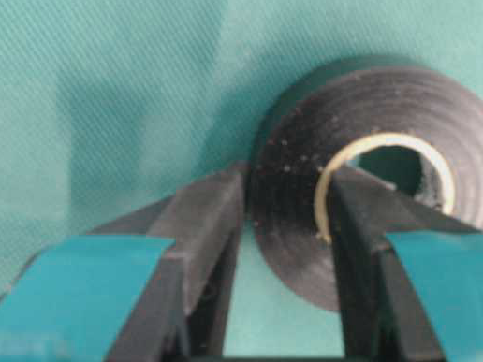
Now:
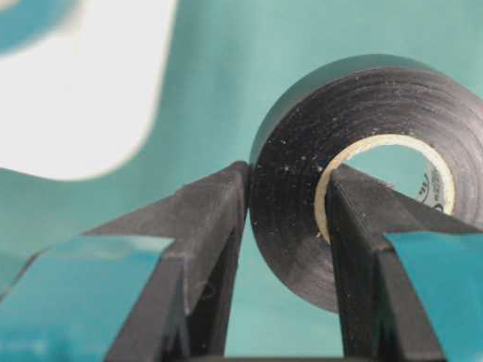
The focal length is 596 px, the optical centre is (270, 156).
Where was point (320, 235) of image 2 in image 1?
moved
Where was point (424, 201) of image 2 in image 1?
moved
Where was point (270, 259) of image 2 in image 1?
moved
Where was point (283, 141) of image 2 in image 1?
moved
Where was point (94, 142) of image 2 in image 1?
out of view
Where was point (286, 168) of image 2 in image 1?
moved
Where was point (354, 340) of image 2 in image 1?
on the gripper
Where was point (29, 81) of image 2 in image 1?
out of view
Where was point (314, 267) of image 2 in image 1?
moved
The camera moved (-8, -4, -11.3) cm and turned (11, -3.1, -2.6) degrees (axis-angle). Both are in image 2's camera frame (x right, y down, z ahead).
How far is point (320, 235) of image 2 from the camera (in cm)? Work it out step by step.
In image 1: it moved, so can't triangulate
Estimated depth ≈ 14.8 cm
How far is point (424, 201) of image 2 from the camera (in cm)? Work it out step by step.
In image 1: it moved, so can't triangulate
Estimated depth ≈ 15.4 cm
